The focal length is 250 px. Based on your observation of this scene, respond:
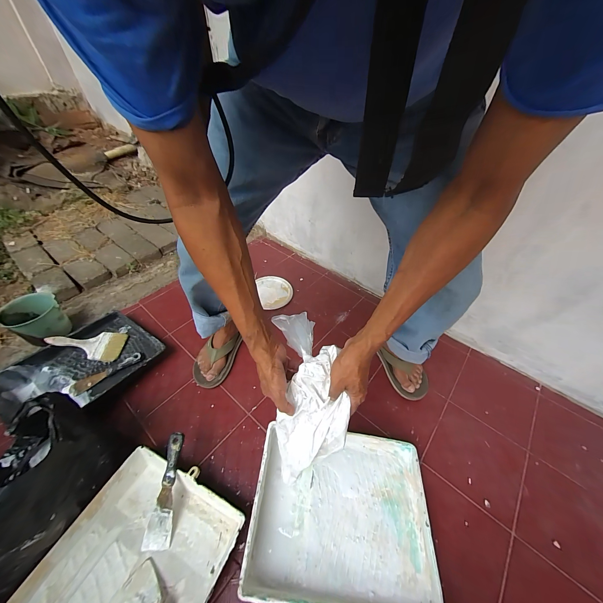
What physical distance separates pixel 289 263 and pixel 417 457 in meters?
0.857

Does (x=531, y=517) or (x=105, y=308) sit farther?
(x=105, y=308)

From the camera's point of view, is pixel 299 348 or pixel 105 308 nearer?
pixel 299 348

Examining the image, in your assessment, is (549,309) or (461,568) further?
(549,309)

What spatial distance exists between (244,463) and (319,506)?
0.194m

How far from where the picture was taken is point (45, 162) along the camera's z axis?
5.013ft

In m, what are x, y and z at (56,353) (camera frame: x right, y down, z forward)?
(-0.749, 0.159, 0.774)

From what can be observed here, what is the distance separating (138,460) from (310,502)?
0.395 metres

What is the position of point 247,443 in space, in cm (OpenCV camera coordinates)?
(-13.7, 36.0, 64.2)

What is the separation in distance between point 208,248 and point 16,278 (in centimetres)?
134.5

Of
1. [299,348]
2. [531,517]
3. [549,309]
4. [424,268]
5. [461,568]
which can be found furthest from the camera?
[549,309]

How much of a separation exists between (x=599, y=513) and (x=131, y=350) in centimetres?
124.6

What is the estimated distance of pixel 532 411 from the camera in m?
0.729

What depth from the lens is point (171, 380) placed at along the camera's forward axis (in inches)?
29.73

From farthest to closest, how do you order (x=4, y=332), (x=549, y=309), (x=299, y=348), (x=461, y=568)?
(x=4, y=332)
(x=549, y=309)
(x=461, y=568)
(x=299, y=348)

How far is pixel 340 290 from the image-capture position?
1056 millimetres

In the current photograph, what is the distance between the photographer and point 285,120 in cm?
37.3

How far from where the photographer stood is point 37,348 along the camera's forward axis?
2.711 ft

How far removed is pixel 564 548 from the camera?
51.8cm

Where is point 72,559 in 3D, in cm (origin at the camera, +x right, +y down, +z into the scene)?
(-42.0, 47.5, 46.5)

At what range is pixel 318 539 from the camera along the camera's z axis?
19.83 inches

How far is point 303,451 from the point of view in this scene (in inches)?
16.85

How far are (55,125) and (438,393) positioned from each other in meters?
2.853
